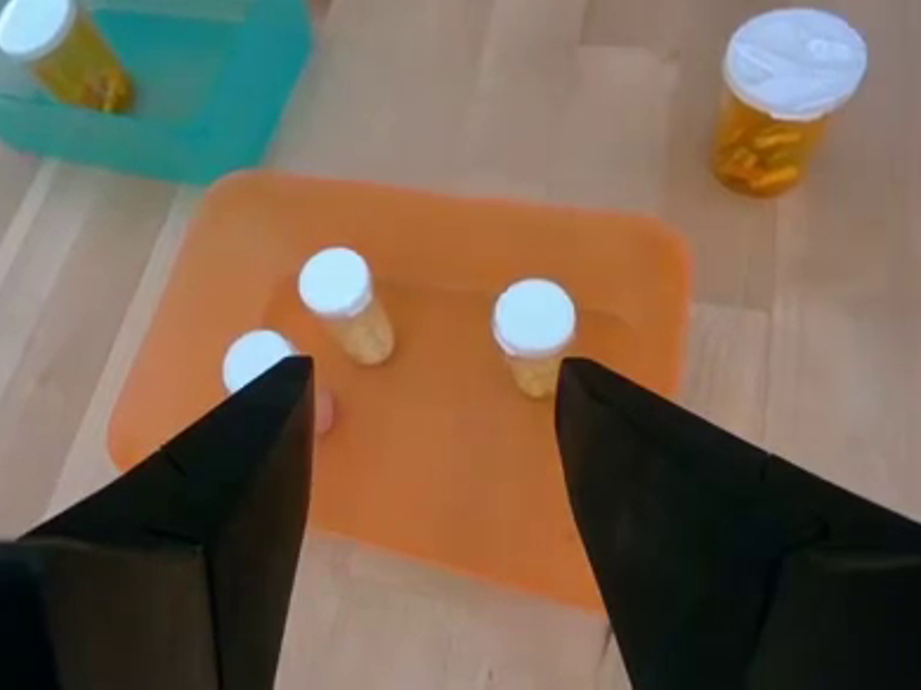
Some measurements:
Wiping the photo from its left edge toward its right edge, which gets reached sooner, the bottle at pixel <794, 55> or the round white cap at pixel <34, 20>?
the round white cap

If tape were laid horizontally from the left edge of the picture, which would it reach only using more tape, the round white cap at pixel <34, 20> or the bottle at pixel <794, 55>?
the bottle

